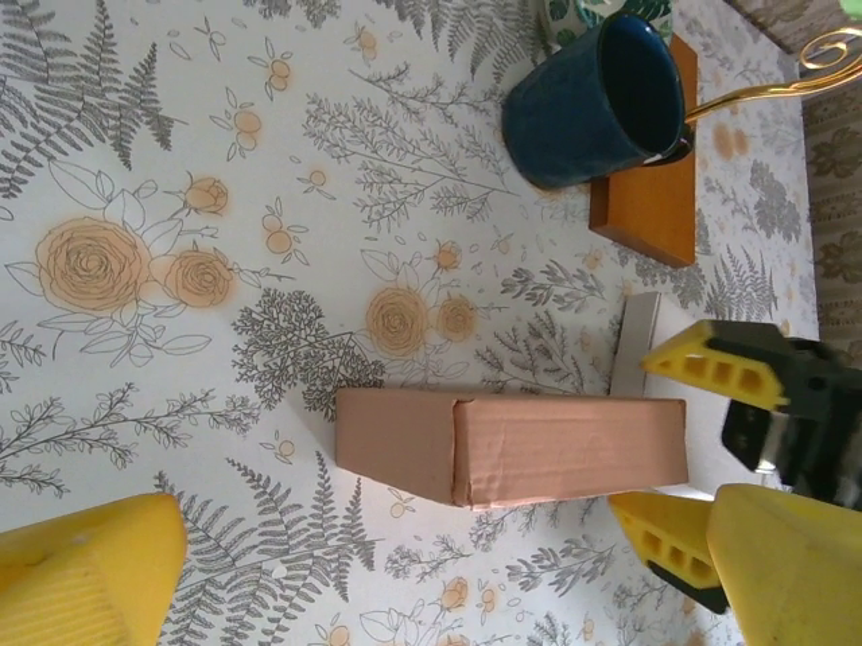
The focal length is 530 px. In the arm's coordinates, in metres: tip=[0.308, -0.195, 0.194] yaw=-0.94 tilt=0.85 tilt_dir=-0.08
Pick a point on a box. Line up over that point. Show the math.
Box: at (477, 451)
Spot straight below the gripper: (209, 452)
Error right in the picture ≈ 0.068 m
Error up in the picture ≈ 0.003 m
Picture right, in the arm's axes = (cos(yaw), sin(yaw)) = (cos(-0.94), sin(-0.94)) = (0.590, -0.808)
Picture up, in the arm's axes = (-sin(yaw), cos(yaw)) = (0.808, 0.590)
Move = error right × picture right + error up × picture up = 0.068 × (0.590, -0.808) + 0.003 × (0.808, 0.590) = (0.043, -0.053) m
New position = tip + move = (0.308, -0.195) + (0.043, -0.053) = (0.351, -0.248) m
Distance to move = √(0.043² + (-0.053)²) = 0.068 m
Already lined up (within 0.02 m)? 0.068 ≥ 0.02, so no
